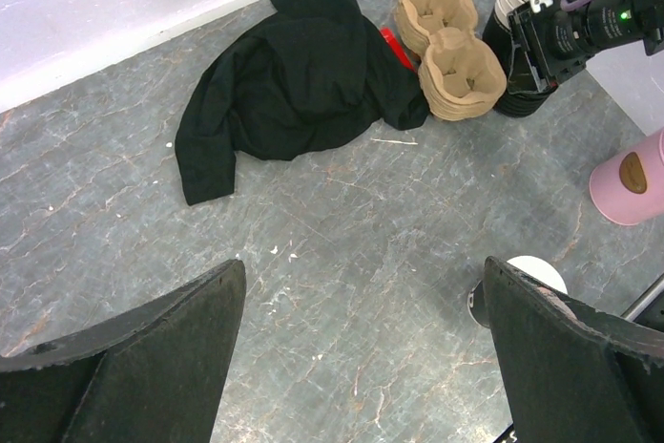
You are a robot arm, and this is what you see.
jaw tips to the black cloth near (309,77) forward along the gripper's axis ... 39.7 cm
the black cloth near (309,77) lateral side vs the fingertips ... Left
